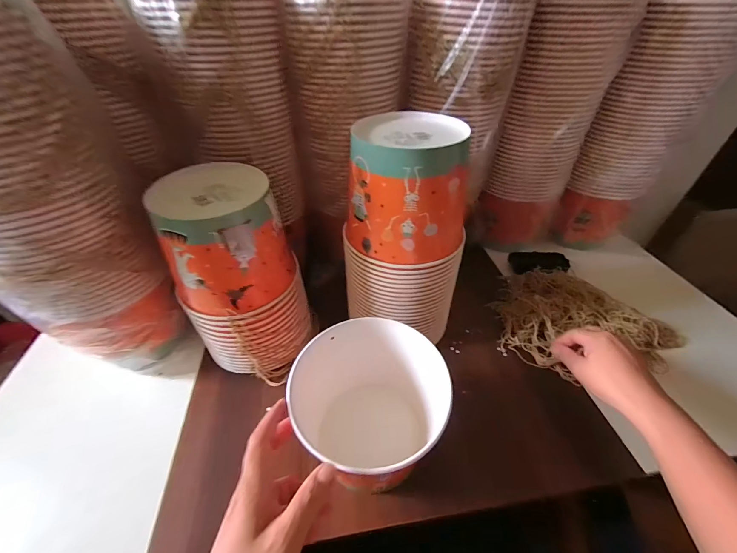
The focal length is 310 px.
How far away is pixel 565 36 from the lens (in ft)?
1.420

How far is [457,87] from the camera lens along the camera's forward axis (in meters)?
0.428

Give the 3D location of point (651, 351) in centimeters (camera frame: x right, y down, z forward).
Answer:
(43.5, 11.5, 47.8)

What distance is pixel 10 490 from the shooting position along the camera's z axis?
0.472 meters

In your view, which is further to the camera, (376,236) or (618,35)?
(618,35)

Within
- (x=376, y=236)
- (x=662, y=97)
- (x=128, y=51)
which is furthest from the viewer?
(x=662, y=97)

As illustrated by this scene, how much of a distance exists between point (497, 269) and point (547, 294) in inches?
4.83

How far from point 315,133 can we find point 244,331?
0.321 m

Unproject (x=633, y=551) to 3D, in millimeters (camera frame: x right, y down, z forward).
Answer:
(455, 474, 534)

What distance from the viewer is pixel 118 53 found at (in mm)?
396

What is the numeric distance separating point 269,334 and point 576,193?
2.033ft

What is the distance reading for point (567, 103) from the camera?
47.9 cm

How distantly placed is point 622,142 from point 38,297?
869 millimetres

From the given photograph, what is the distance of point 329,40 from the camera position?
0.384m

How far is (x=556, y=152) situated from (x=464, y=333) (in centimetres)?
34.1

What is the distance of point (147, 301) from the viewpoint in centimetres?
42.8

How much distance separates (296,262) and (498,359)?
1.145ft

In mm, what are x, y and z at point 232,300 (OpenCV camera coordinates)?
(-164, 30, 376)

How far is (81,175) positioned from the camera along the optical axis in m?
0.328

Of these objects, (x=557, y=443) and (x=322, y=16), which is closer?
(x=322, y=16)

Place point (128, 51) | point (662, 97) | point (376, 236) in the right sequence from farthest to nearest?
point (662, 97) → point (128, 51) → point (376, 236)

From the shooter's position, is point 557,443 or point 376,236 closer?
point 376,236

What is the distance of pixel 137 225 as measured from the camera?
40.2cm
